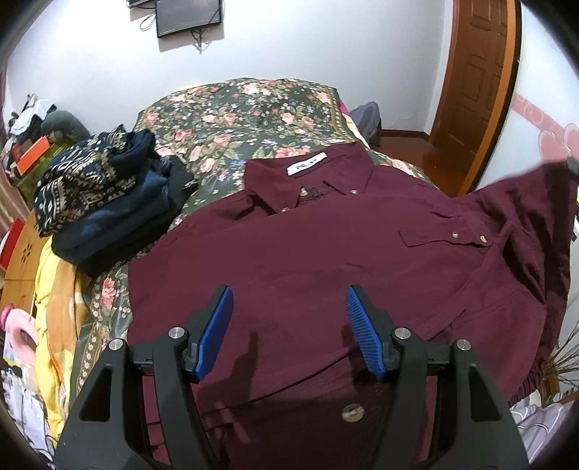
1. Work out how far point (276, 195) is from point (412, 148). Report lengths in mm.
about 1932 mm
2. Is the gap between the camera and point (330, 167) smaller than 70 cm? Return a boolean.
true
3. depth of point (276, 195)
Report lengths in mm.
about 278 mm
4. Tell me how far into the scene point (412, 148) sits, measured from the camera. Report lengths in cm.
about 168.8 cm
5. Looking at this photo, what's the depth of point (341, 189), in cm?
about 27.0 cm
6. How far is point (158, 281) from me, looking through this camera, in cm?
about 24.5 cm
